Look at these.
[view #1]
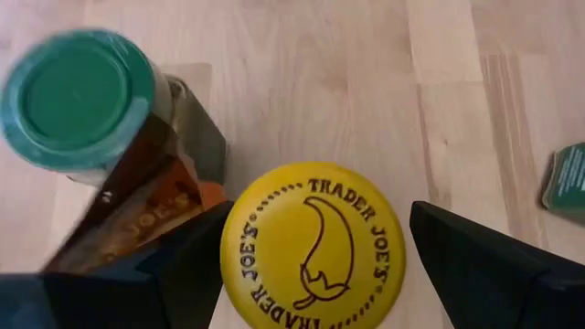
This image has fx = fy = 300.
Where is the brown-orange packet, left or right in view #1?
left
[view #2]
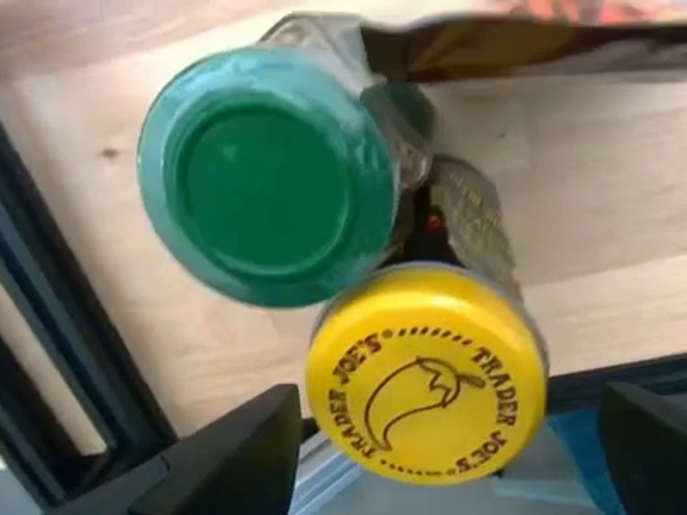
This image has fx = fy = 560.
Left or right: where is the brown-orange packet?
right
